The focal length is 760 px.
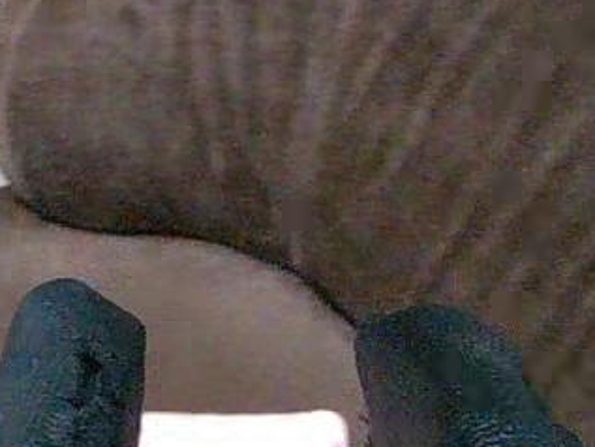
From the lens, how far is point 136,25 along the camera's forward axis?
0.622 m

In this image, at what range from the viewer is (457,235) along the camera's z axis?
0.564m

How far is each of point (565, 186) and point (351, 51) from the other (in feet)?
0.624

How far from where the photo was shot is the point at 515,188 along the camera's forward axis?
1.750 feet

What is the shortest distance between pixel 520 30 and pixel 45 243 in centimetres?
42.6

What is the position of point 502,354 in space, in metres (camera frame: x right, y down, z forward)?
(0.021, 0.014, 0.084)

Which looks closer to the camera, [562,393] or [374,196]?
[562,393]

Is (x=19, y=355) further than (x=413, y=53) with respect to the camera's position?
No

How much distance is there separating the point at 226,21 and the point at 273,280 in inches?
9.01

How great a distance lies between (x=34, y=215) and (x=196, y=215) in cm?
15.9

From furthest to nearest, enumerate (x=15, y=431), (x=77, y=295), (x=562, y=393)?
(x=562, y=393) → (x=77, y=295) → (x=15, y=431)

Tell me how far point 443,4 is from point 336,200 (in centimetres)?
16.7

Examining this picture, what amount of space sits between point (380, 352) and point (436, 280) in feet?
1.615

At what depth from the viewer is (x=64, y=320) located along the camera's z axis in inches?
3.17

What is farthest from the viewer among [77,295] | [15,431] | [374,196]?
[374,196]

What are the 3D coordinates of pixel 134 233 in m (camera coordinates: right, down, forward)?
(-0.155, 0.011, 0.714)

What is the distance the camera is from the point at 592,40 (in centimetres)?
51.3

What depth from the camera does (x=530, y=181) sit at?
528mm

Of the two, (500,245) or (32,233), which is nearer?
(500,245)

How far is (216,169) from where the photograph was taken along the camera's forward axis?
67.3 centimetres

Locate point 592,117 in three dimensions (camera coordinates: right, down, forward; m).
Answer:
(0.180, -0.065, 0.507)

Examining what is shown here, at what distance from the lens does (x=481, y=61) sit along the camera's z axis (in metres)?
0.550

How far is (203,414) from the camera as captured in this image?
546mm
